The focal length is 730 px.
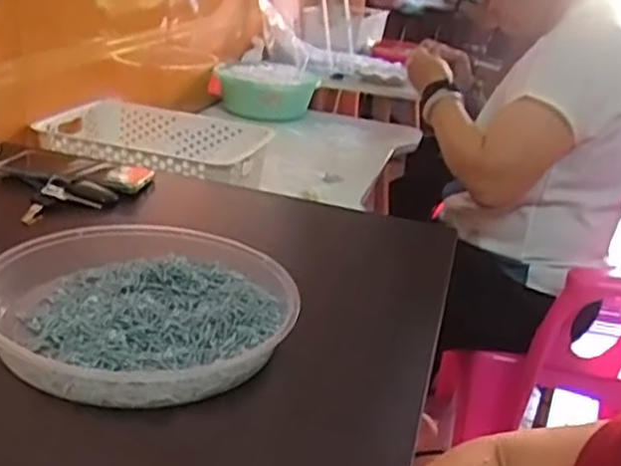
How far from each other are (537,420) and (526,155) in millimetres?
924

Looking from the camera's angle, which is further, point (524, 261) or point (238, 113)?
point (238, 113)

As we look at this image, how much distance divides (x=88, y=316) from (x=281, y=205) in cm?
37.1

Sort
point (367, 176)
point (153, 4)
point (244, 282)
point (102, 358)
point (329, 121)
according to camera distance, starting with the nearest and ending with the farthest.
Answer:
point (102, 358)
point (244, 282)
point (367, 176)
point (329, 121)
point (153, 4)

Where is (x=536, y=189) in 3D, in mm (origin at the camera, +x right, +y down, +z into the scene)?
(371, -71, 1196)

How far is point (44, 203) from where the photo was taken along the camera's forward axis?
0.770 meters

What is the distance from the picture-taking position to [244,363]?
19.31 inches

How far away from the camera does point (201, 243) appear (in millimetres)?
658

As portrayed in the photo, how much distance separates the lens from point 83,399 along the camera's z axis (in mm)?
471

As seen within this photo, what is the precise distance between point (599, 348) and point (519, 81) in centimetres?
62.6

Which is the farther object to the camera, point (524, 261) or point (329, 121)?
point (329, 121)

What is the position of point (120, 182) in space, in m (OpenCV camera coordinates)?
(-0.215, -0.057, 0.827)

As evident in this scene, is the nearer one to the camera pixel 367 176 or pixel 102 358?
pixel 102 358

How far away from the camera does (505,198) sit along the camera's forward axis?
1208 millimetres

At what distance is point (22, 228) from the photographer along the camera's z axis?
0.720m

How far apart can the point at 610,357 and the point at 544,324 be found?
152 millimetres

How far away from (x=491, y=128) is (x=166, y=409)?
79.9cm

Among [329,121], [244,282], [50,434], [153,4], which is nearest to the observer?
[50,434]

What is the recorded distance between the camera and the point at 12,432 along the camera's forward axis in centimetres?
45.4

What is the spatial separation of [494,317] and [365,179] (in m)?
0.361

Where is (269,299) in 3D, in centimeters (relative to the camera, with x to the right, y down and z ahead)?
(-3.3, 5.3, 58.3)

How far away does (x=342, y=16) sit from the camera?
2.352 meters

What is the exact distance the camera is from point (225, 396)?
0.498 m
